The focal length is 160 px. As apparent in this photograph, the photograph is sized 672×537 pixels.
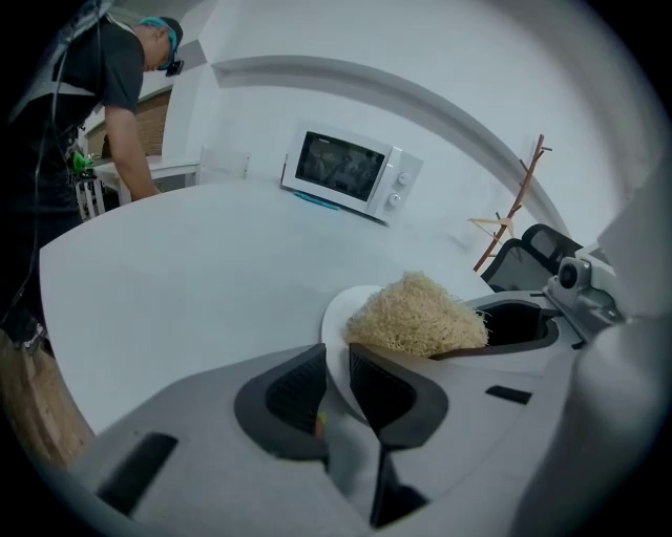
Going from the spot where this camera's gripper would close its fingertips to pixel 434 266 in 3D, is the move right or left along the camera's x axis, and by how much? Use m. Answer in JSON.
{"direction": "right", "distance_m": 0.240}

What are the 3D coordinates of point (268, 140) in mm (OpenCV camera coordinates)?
(-391, -737, 719)

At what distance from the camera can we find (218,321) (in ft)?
0.329

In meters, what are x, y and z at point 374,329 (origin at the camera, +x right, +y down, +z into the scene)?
(0.026, 0.042, 0.103)

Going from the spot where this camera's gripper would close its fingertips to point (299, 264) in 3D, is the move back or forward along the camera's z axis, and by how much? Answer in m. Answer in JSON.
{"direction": "forward", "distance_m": 0.084}

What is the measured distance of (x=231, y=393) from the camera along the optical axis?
43 mm

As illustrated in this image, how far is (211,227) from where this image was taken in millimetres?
195

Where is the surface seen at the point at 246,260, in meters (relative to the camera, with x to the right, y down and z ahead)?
(-0.103, -0.009, 0.166)

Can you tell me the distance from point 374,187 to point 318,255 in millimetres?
374

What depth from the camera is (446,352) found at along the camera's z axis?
76 mm

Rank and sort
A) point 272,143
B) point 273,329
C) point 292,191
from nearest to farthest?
point 273,329 < point 292,191 < point 272,143

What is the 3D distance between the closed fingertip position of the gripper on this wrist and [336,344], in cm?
1.9

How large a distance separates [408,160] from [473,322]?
50.9cm

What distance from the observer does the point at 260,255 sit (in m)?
0.182

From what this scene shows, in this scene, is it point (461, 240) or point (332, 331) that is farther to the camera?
point (461, 240)

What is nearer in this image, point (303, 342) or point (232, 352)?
point (232, 352)

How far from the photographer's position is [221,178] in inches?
26.66

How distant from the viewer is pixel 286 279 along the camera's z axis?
163mm

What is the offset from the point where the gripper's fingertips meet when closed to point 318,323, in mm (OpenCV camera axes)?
(-24, -6, 22)

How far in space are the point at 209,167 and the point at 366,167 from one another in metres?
0.864

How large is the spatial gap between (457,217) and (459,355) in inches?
45.26

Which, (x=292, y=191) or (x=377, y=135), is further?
(x=377, y=135)

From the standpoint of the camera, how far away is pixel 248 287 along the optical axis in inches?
5.39

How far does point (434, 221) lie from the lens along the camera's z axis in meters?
0.915

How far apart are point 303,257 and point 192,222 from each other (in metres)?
0.184

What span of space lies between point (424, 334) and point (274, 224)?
26.9 cm

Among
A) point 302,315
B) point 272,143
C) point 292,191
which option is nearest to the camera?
point 302,315
